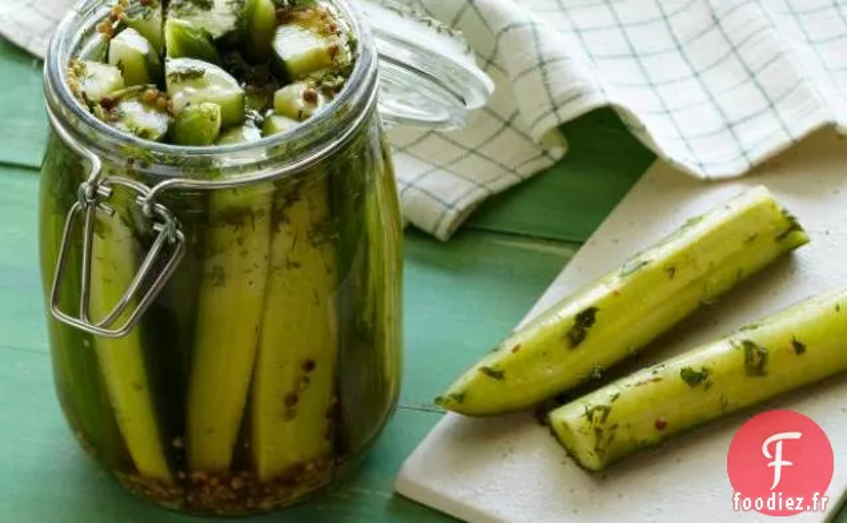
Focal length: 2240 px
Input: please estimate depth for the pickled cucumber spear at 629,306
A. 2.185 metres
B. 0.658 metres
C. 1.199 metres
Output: B
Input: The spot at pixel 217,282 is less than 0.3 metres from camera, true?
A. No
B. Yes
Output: A
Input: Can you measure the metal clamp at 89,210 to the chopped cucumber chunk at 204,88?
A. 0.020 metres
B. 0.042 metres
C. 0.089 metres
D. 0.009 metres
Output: B
